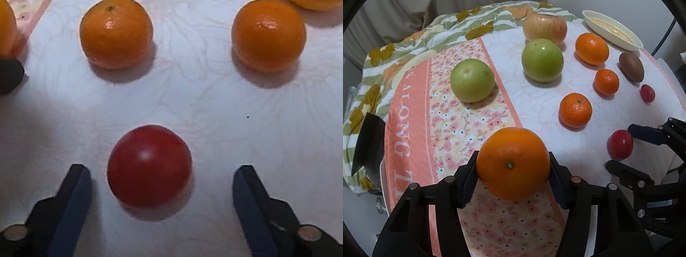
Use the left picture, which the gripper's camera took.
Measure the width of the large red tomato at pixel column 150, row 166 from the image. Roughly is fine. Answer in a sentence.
To fit around the large red tomato at pixel column 150, row 166, the fingers should spread 3 cm.
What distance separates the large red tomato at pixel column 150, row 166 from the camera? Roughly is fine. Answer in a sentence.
From where the picture was taken, the large red tomato at pixel column 150, row 166 is about 11 cm away.
